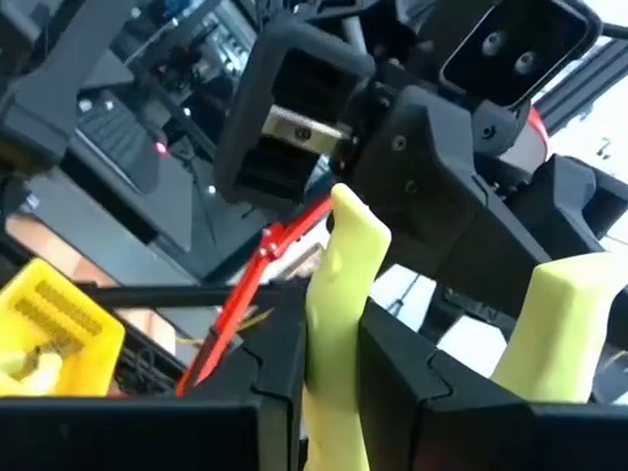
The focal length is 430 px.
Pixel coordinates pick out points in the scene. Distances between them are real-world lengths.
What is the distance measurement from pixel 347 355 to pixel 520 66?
0.152 meters

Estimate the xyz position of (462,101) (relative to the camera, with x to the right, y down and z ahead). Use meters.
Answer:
(0.062, -0.057, 0.184)

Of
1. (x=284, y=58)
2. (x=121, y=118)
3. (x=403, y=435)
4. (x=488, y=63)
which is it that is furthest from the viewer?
(x=121, y=118)

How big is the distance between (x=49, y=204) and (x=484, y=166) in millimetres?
623

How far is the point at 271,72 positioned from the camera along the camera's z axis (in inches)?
5.51

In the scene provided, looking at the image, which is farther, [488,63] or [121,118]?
[121,118]

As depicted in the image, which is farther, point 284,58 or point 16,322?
point 16,322

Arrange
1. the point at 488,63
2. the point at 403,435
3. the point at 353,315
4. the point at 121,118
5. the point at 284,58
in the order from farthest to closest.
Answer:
1. the point at 121,118
2. the point at 488,63
3. the point at 284,58
4. the point at 353,315
5. the point at 403,435

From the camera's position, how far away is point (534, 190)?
18.2cm

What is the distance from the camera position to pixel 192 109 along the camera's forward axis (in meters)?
2.871

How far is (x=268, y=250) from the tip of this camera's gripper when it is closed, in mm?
364

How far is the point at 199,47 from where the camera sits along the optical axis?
2.796m

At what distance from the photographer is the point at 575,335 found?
0.303 ft

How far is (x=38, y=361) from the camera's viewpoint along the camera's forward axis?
0.335 meters

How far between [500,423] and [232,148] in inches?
5.06

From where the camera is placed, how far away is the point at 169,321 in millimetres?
651

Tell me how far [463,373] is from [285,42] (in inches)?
4.47

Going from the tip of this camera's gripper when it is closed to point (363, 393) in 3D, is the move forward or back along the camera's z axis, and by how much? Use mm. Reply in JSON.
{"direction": "back", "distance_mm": 23}

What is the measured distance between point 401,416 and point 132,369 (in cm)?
47.9

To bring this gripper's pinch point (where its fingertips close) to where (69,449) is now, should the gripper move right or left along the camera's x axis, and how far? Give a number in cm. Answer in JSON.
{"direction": "left", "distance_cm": 2.3}

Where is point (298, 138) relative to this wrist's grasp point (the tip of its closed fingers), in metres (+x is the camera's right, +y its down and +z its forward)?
(-0.008, -0.056, 0.048)

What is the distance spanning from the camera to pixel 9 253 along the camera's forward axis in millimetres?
421

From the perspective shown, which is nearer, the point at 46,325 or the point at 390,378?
the point at 390,378

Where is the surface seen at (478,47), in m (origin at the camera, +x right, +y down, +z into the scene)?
(0.065, -0.075, 0.175)

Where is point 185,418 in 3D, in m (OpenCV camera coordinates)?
(-0.011, 0.015, 0.034)

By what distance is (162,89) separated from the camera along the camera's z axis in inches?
108.89

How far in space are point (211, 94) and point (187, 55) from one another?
0.290 m
